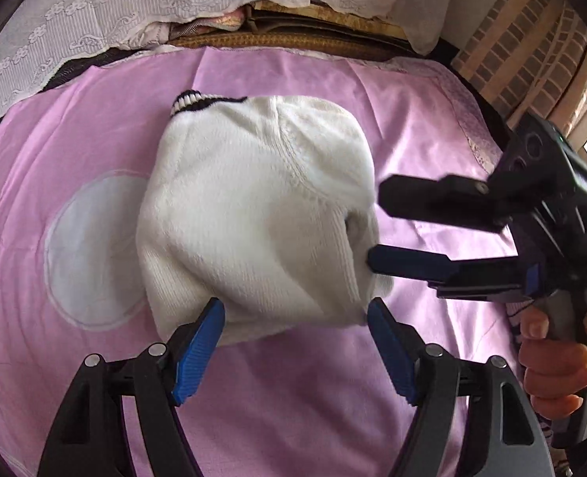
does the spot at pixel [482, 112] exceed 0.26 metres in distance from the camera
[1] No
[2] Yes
[2]
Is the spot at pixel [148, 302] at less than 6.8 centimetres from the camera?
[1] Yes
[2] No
[2]
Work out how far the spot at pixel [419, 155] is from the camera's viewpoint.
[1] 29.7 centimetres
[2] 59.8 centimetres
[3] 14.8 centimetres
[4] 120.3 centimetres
[1]
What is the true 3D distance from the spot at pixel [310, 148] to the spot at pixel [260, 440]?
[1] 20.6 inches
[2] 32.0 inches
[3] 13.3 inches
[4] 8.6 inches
[4]
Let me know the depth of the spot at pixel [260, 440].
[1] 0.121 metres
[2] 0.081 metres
[1]
